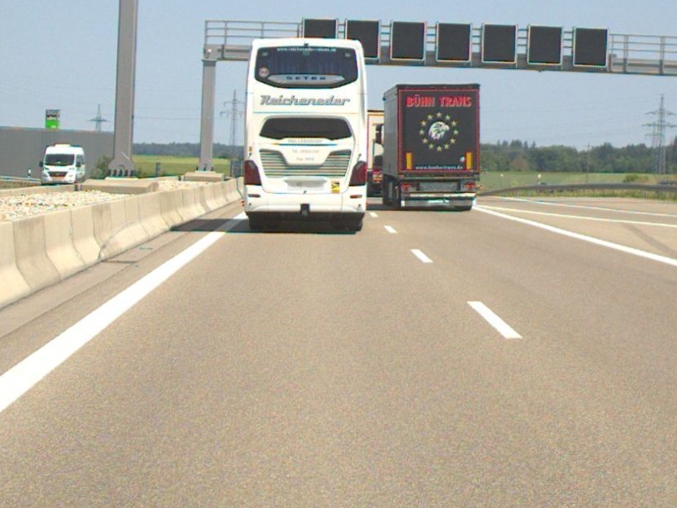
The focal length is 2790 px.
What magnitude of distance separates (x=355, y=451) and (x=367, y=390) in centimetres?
404

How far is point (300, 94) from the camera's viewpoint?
5587 cm

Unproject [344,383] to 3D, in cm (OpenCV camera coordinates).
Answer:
(4, 90, 1934)

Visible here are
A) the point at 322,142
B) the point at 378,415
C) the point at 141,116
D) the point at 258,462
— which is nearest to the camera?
the point at 258,462

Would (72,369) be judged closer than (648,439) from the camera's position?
No

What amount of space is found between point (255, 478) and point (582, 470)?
5.69 feet

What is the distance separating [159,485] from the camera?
43.4 feet

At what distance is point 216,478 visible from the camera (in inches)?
536

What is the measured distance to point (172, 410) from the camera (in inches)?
677

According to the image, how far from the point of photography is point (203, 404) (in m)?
17.7

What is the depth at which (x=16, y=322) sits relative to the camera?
25933 millimetres

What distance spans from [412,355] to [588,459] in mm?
7665

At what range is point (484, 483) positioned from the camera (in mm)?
13505

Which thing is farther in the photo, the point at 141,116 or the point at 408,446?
the point at 141,116

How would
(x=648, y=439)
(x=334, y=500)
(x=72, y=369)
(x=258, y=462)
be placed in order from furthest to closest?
(x=72, y=369)
(x=648, y=439)
(x=258, y=462)
(x=334, y=500)

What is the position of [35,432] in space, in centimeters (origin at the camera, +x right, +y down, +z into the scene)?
(-170, 99, 1565)

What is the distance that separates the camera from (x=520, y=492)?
13304mm

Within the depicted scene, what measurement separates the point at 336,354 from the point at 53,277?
953 centimetres

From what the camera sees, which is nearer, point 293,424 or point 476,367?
point 293,424

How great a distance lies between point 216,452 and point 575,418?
3084 mm

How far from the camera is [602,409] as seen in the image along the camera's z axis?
17.7 metres

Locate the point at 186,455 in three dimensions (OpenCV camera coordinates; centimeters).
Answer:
(-79, 105, 1459)

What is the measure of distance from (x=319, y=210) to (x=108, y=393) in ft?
123
